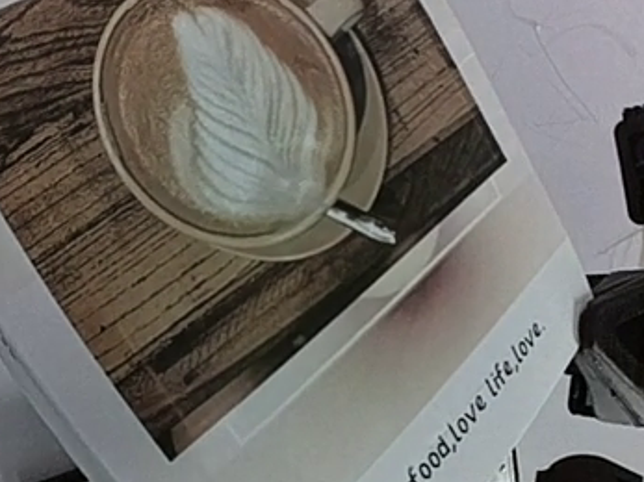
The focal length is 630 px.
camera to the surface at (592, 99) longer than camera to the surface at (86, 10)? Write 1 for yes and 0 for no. 1
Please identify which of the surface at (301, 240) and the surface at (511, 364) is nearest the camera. The surface at (301, 240) is in front.
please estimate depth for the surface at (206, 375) Roughly 12.2 cm.
